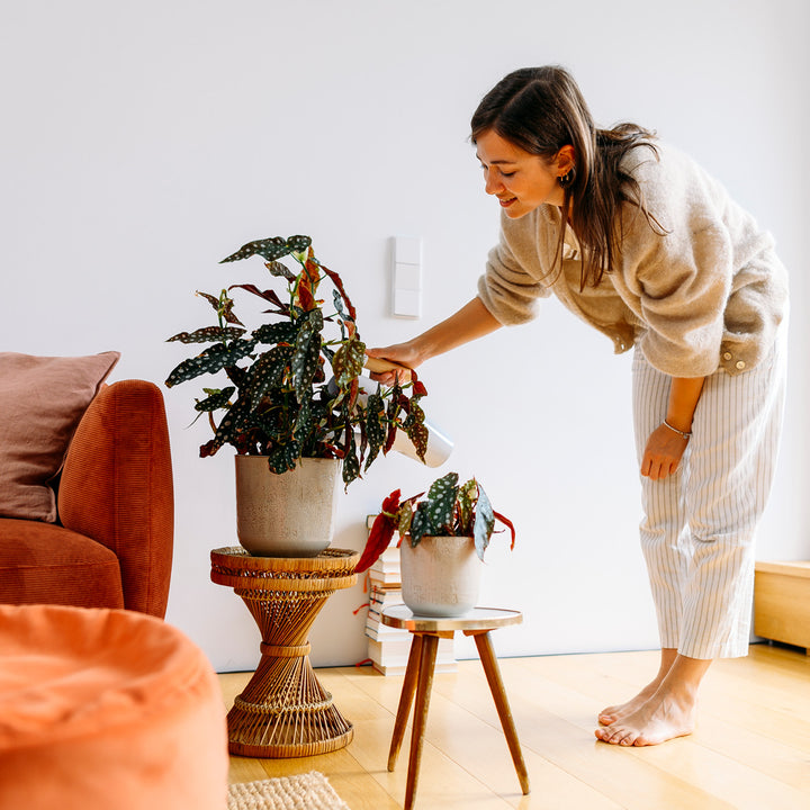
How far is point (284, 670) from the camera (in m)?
1.52
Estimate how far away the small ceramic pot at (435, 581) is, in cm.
129.3
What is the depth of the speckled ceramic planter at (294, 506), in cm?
153.1
